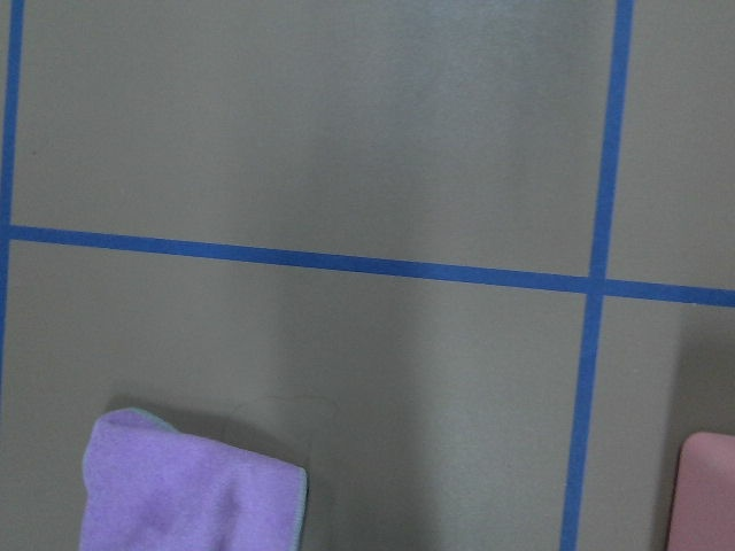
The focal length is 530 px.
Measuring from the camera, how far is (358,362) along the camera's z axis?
1.136ft

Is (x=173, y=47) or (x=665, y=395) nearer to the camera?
(x=665, y=395)

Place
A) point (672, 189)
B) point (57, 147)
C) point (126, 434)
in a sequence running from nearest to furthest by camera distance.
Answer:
point (672, 189)
point (126, 434)
point (57, 147)

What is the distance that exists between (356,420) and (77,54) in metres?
0.314

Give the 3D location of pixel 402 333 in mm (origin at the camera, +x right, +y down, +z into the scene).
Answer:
(22, 38, 342)

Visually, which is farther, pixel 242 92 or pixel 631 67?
pixel 242 92

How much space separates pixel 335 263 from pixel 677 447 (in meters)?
0.238

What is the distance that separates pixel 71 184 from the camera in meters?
0.369

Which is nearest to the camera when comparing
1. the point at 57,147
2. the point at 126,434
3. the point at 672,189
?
the point at 672,189

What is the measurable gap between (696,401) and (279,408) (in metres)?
0.260

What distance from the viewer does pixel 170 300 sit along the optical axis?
1.190 feet

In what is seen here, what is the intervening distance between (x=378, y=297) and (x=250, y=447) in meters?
0.135

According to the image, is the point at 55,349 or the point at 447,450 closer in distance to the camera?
the point at 447,450

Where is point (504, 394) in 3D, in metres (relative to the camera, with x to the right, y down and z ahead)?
(0.085, 0.076, 0.334)

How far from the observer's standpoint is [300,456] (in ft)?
1.165

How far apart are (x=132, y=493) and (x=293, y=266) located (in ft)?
0.602

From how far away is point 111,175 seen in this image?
36.5 cm

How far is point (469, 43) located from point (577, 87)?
71mm

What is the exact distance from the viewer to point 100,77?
363 mm

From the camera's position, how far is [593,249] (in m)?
0.324

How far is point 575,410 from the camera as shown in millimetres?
329

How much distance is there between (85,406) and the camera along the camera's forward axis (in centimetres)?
37.6

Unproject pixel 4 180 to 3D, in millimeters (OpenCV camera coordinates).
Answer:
(-259, -66, 375)
